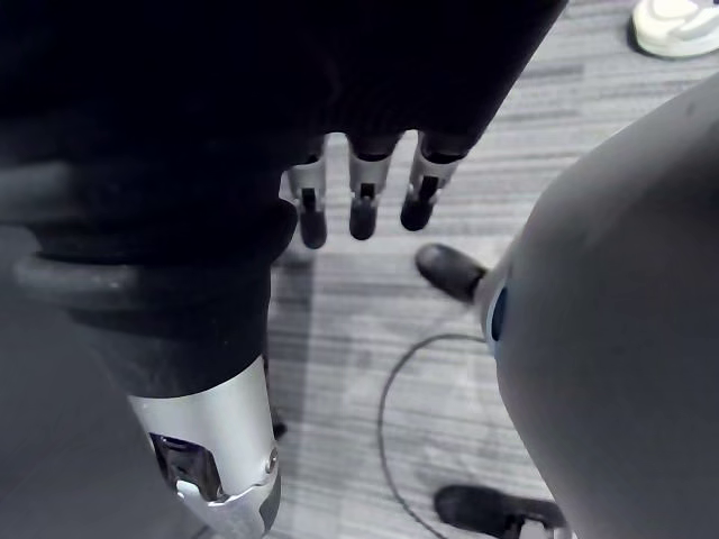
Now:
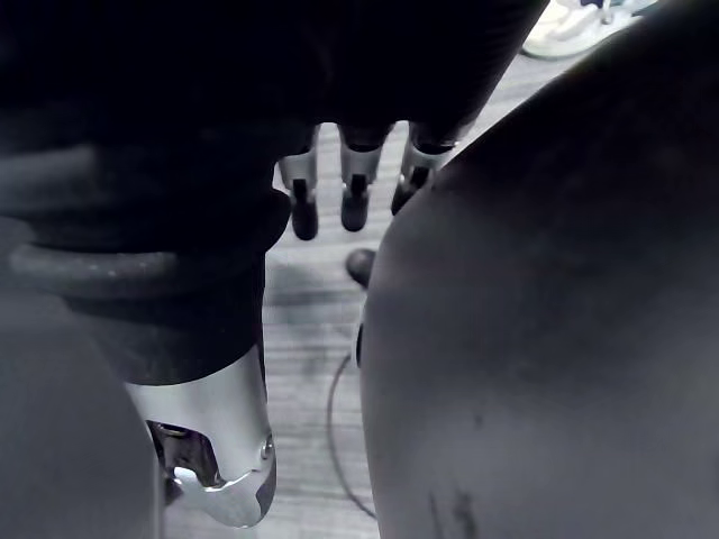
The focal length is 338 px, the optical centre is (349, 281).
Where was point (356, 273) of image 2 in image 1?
[426, 268]
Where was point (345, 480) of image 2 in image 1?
[392, 480]
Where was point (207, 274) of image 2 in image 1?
on the gripper
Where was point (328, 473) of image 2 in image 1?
[374, 470]
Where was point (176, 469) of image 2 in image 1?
on the gripper
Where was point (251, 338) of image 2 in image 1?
on the gripper
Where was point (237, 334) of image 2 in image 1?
on the gripper
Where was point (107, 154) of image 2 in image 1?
on the gripper
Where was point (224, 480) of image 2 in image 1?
on the gripper
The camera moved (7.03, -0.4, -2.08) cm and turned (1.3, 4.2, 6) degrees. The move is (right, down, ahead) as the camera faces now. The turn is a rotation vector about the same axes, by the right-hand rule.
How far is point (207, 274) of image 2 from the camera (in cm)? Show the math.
In image 1: it moves with the camera, so can't triangulate
Depth by eye ≈ 5.5 cm
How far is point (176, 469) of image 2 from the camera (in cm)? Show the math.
In image 1: it moves with the camera, so can't triangulate
Depth by eye ≈ 7.1 cm
